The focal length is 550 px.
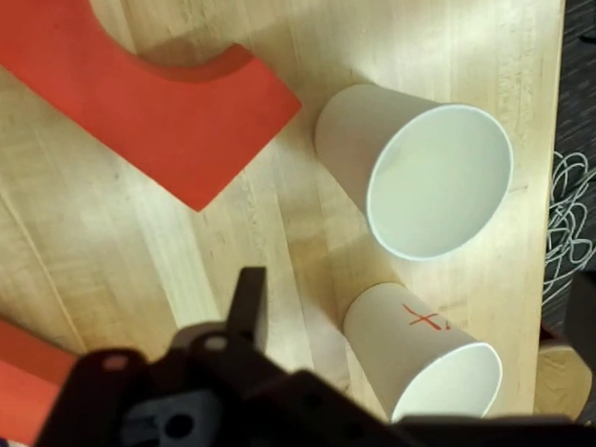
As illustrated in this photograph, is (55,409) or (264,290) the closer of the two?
(55,409)

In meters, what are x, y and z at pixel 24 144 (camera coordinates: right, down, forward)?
(-0.130, -0.037, 0.267)

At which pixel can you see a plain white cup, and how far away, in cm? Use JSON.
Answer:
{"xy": [414, 172], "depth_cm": 27.3}

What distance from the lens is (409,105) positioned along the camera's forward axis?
0.805ft

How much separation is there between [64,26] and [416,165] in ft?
0.544

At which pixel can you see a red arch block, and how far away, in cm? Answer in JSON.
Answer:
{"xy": [136, 119], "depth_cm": 24.3}

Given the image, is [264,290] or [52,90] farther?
[52,90]

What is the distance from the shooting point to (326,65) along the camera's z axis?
30.3cm

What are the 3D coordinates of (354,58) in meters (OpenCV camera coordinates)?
(0.032, -0.092, 0.307)

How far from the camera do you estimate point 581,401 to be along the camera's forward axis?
127.5 cm

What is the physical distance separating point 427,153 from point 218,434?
0.620 feet

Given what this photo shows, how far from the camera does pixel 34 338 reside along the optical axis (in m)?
0.297

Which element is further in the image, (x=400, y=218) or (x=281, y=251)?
(x=281, y=251)

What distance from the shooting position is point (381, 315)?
0.361 metres

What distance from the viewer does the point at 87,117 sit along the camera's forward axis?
0.236 meters

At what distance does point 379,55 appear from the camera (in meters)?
0.312

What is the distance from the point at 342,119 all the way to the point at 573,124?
2.000 meters

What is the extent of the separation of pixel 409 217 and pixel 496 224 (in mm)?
158

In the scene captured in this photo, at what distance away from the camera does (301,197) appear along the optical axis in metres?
0.334

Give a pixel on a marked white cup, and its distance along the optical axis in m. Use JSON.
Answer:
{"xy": [422, 356], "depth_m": 0.317}
